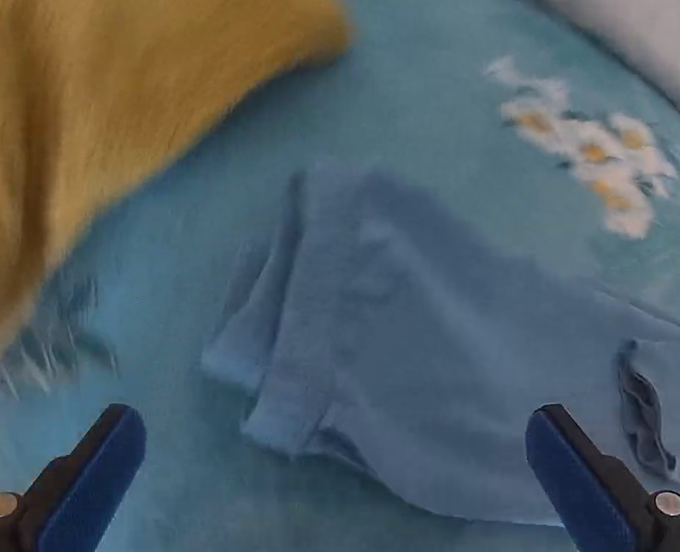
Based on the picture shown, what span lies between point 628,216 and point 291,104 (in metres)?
0.28

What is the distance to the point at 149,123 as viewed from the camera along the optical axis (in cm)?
18.0

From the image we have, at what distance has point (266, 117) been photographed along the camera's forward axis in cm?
24.2

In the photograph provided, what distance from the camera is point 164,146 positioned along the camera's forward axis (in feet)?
0.60

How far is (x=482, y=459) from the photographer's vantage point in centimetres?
22.7

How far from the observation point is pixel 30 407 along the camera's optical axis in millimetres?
170

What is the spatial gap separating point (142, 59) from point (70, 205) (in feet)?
0.24

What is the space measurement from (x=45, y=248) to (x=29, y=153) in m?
0.04

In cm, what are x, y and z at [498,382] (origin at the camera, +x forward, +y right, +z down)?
(24.3, 9.1, 6.1)

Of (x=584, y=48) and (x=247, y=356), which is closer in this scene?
(x=247, y=356)

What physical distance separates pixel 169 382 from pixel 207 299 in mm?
44

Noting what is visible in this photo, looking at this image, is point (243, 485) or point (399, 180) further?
point (399, 180)

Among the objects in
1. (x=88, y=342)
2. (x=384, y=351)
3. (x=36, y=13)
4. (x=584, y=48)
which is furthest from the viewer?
(x=584, y=48)

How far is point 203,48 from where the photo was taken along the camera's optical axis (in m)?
0.18

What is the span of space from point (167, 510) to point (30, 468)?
7.1 centimetres

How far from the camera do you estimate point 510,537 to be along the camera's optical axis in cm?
21.9

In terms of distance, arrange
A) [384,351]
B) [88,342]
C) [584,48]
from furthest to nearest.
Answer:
1. [584,48]
2. [384,351]
3. [88,342]

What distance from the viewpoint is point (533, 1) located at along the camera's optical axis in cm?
33.3

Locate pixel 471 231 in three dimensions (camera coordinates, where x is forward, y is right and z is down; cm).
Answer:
(26.3, 7.9, -2.7)

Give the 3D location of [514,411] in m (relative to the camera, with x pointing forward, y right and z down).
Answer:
(0.241, 0.101, 0.079)

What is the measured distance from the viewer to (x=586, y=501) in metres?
0.07

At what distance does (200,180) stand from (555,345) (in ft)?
0.76

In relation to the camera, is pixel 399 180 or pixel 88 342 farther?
pixel 399 180
